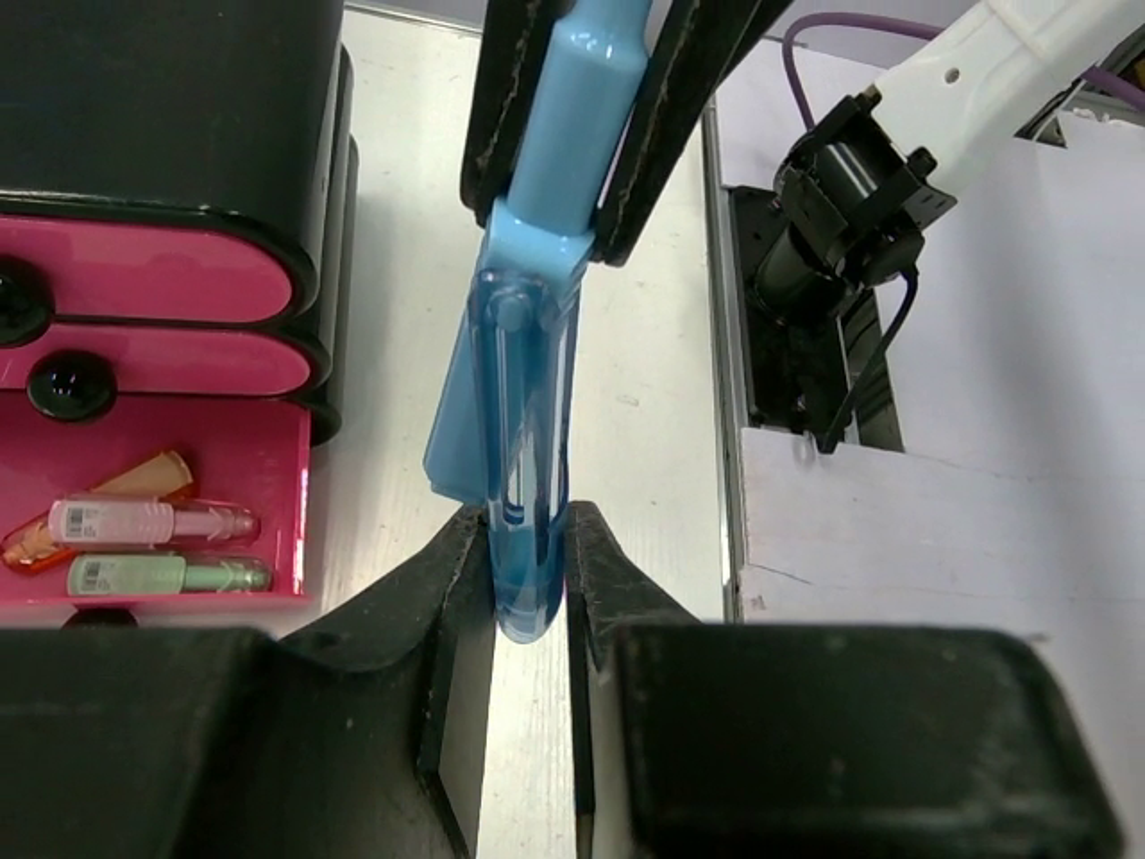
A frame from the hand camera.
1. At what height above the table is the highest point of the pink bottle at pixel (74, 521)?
It reaches 3.8cm.
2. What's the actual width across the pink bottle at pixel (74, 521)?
2.1cm wide.
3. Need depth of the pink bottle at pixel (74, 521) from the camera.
Looks like 30.9cm.
